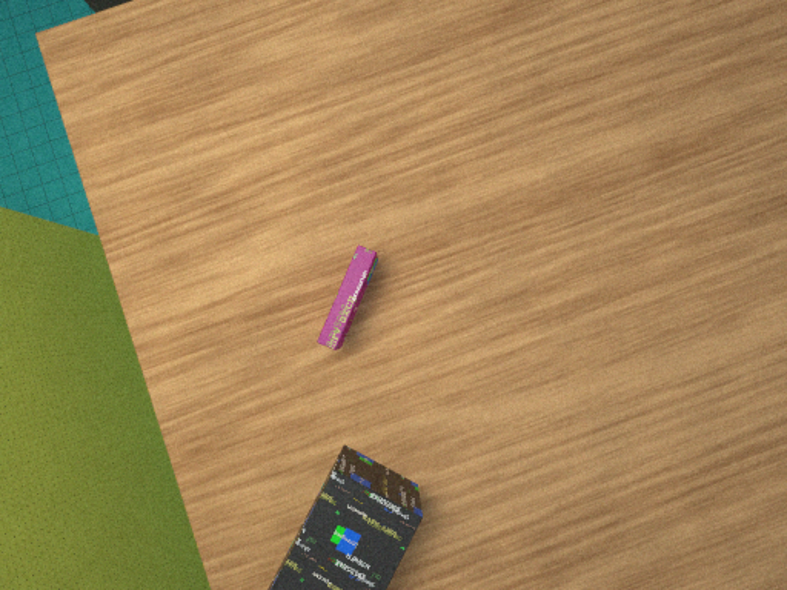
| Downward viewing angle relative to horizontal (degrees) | 86 |
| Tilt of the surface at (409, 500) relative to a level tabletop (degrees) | 90 |
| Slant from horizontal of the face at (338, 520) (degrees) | 0 |
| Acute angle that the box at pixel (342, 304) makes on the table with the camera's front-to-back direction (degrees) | 22 |
